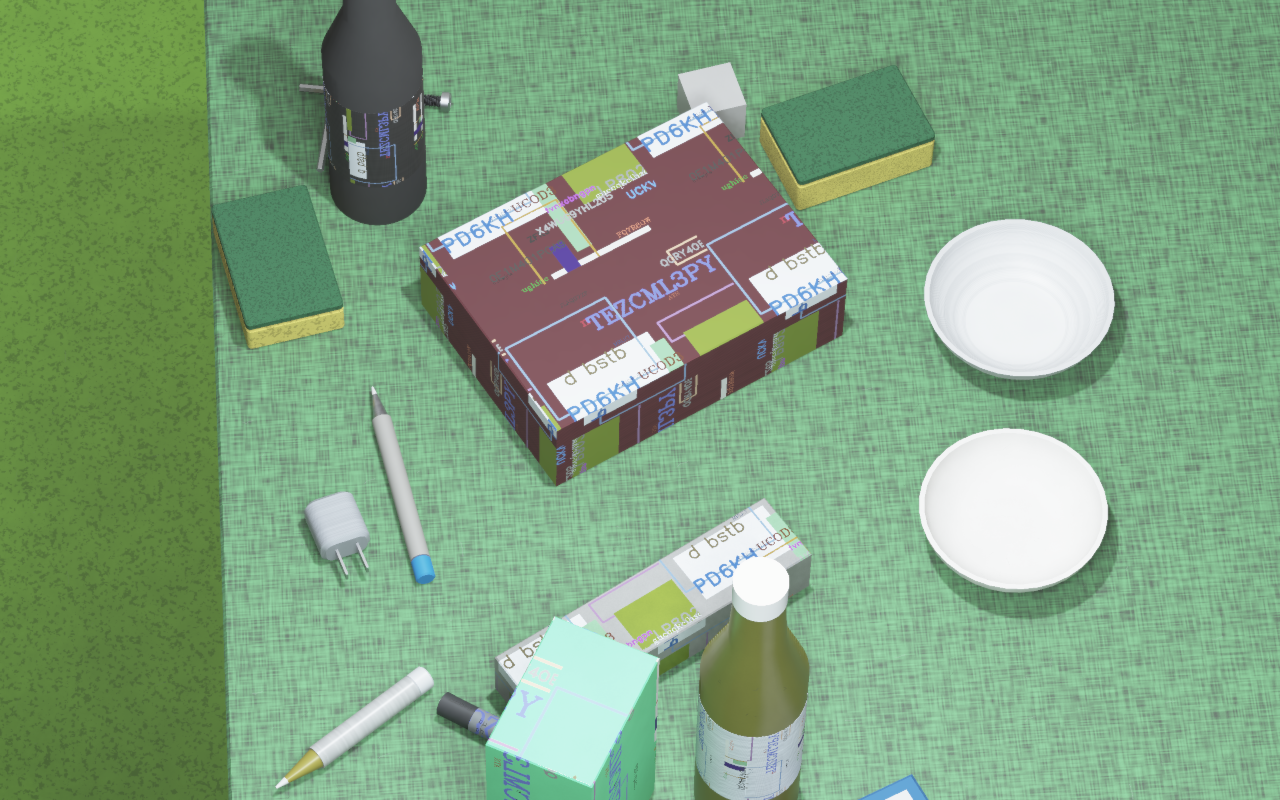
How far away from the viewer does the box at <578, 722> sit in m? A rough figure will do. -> Roughly 2.6 m from the viewpoint.
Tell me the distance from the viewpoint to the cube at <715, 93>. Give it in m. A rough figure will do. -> Somewhere near 3.0 m.
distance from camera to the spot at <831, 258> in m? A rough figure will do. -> That's 2.9 m.
